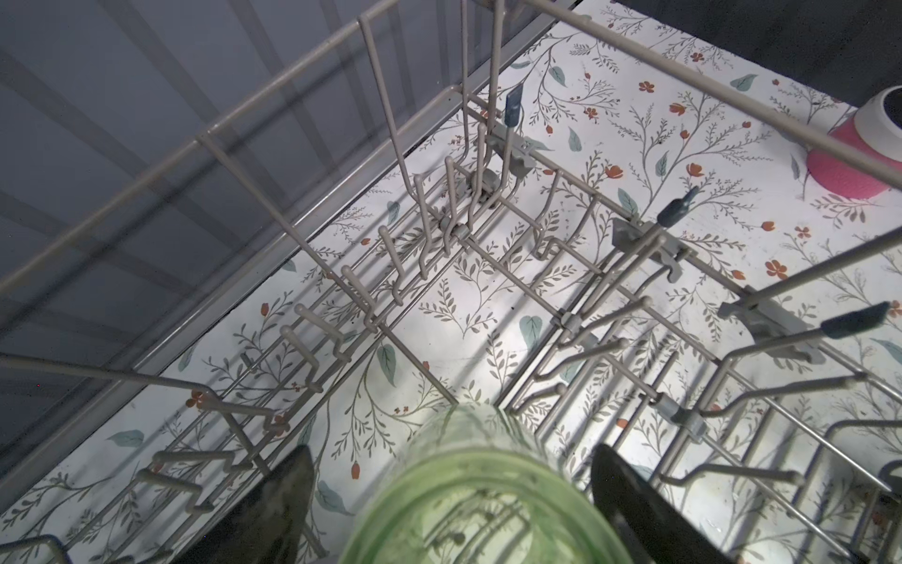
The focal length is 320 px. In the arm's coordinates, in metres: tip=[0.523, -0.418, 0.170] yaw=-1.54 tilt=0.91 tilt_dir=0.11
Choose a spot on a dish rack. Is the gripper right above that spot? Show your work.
Dish rack: at (806, 341)
Going straight down, the gripper lands at: (468, 450)
Error right in the picture ≈ 0.170 m
Error up in the picture ≈ 0.046 m
Picture right, in the arm's axes = (cos(yaw), sin(yaw)) = (cos(-1.54), sin(-1.54)) = (0.031, -1.000)
Picture up, in the arm's axes = (-sin(yaw), cos(yaw)) = (1.000, 0.031)
Move = error right × picture right + error up × picture up = 0.170 × (0.031, -1.000) + 0.046 × (1.000, 0.031) = (0.051, -0.169) m
Target = tip + move = (0.523, -0.418) + (0.051, -0.169) = (0.574, -0.587) m
Length of the move = √(0.051² + (-0.169)²) = 0.177 m
Lined up (within 0.02 m)? 0.177 ≥ 0.02, so no
